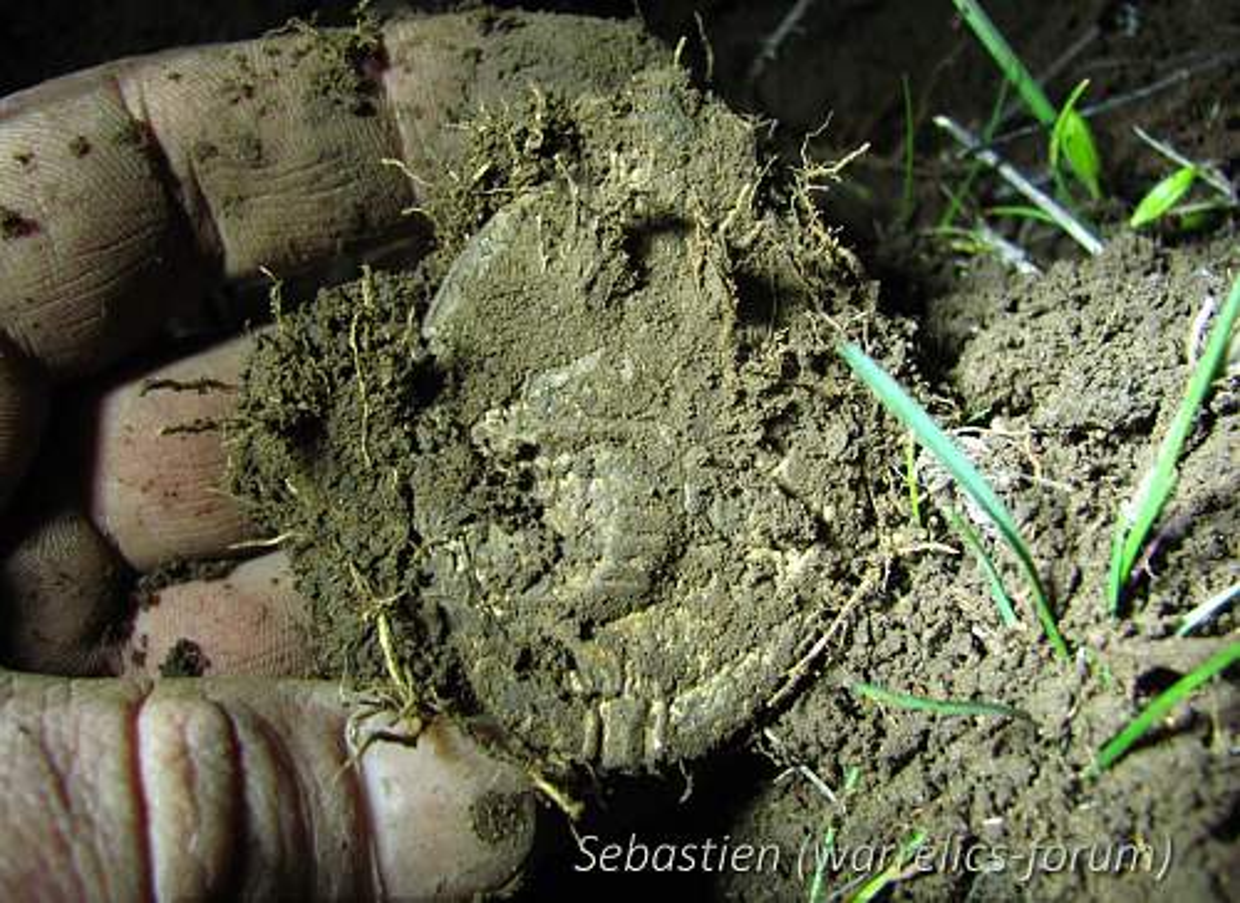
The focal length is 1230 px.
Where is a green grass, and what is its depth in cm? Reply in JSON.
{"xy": [958, 475], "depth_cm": 12.9}
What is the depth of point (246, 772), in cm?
14.6
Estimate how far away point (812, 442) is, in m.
0.153
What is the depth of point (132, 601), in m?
0.186
